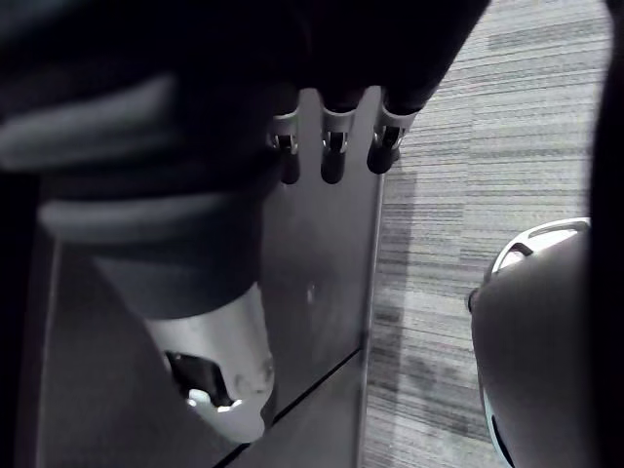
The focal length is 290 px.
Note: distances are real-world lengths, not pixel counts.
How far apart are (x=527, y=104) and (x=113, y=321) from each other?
730mm

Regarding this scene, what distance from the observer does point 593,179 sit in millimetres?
492

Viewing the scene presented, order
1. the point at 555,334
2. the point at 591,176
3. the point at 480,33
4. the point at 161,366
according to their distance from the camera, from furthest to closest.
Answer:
1. the point at 480,33
2. the point at 591,176
3. the point at 555,334
4. the point at 161,366

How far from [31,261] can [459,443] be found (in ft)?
2.24

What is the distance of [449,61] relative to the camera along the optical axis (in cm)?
7.7

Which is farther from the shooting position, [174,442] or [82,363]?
[174,442]

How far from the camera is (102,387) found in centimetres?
9.4

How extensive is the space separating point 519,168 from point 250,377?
2.156ft

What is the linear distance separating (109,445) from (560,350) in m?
0.20

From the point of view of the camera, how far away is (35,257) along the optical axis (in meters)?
0.08

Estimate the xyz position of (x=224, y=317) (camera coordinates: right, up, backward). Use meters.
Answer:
(-0.017, -0.016, -0.063)

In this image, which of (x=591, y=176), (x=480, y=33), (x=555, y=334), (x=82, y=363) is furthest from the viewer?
(x=480, y=33)

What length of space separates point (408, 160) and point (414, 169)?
0.03 meters

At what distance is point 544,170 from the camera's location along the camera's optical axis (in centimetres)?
52.8

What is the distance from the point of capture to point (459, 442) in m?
0.54

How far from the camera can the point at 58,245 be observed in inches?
3.18

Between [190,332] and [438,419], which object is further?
[438,419]

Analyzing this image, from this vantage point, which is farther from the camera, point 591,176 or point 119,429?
point 591,176

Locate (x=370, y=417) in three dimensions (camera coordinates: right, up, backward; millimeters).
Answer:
(140, -363, -615)

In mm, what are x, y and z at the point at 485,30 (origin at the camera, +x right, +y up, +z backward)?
(380, 448, -604)

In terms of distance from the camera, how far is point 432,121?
632 mm

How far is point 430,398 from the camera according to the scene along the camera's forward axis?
0.56 m

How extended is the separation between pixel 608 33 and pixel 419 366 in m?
0.70
